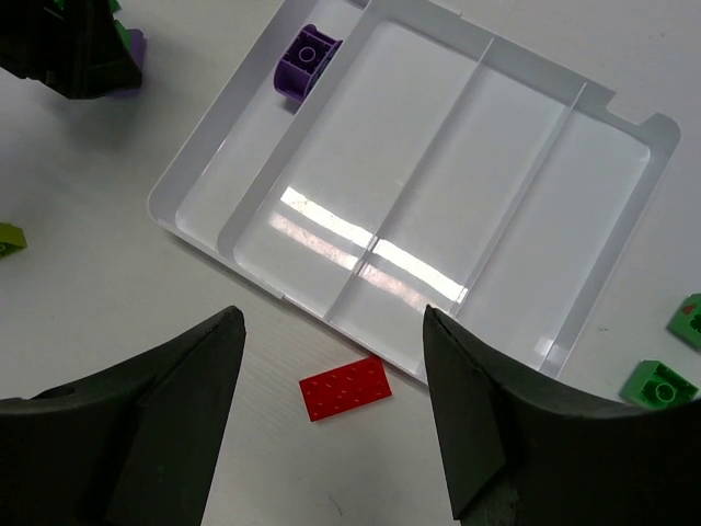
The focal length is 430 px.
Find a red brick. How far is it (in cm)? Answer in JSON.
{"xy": [346, 389], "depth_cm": 31.9}
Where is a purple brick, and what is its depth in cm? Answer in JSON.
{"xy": [305, 57], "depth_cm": 34.7}
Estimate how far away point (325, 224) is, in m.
0.358
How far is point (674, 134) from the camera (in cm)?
31.9
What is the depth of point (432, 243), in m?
0.349
